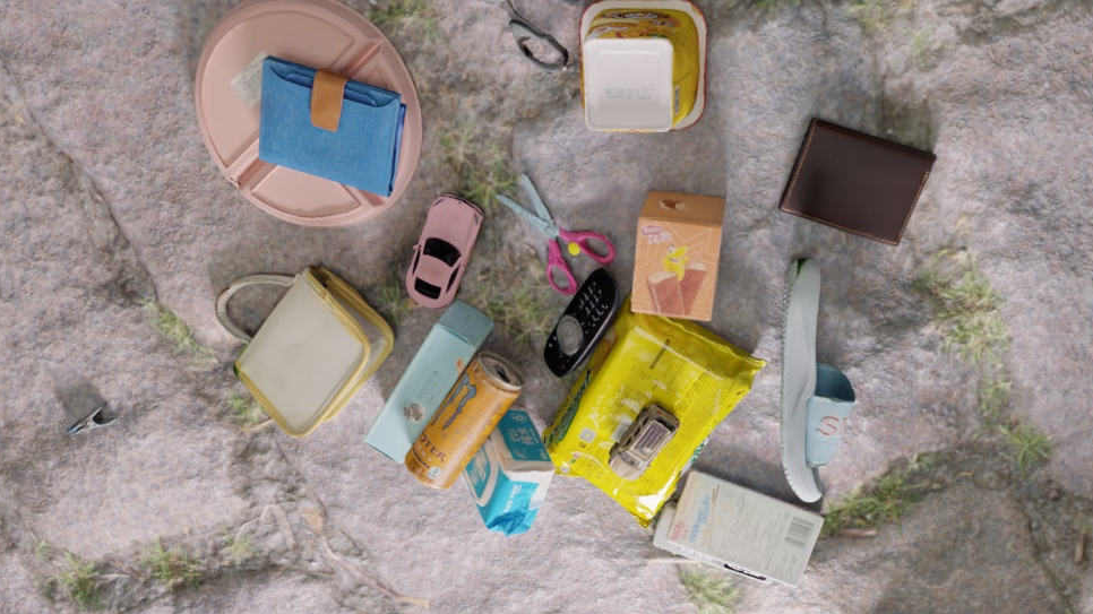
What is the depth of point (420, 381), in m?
1.073
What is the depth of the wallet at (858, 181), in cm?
97.8
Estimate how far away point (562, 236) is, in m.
1.034
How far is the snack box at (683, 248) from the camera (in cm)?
99.0
